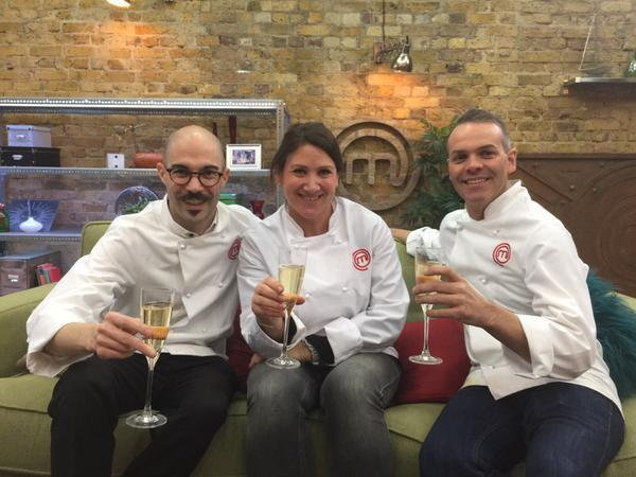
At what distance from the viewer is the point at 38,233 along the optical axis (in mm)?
4199

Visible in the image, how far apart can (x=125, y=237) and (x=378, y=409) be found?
1095 millimetres

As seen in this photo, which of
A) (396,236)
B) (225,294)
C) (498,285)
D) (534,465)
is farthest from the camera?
(396,236)

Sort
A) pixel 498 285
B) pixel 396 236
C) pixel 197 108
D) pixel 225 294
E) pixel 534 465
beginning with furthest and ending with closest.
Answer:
pixel 197 108 → pixel 396 236 → pixel 225 294 → pixel 498 285 → pixel 534 465

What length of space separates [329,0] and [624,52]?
246 centimetres

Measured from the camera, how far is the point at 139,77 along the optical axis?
14.4 feet

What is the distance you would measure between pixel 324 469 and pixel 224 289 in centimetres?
74

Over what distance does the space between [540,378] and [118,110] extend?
3.85 meters

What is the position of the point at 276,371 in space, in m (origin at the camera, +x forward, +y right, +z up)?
(1.70, -0.14, -0.43)

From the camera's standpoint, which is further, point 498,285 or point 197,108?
point 197,108

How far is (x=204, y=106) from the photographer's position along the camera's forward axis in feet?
13.2

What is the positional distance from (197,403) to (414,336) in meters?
0.88

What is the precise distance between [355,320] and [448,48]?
3243 millimetres

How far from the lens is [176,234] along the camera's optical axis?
6.51ft

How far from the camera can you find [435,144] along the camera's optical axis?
4.11 meters

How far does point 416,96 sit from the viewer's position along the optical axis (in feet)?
14.3

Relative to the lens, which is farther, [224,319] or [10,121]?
[10,121]

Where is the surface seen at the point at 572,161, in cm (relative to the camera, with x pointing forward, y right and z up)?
(435, 211, 63)

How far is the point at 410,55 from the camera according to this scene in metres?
4.33

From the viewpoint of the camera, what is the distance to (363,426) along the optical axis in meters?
1.52

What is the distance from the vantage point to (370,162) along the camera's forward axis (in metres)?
4.39

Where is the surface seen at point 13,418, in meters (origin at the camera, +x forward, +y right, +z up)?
(1.71, -0.99, -0.58)

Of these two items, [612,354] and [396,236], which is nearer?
[612,354]
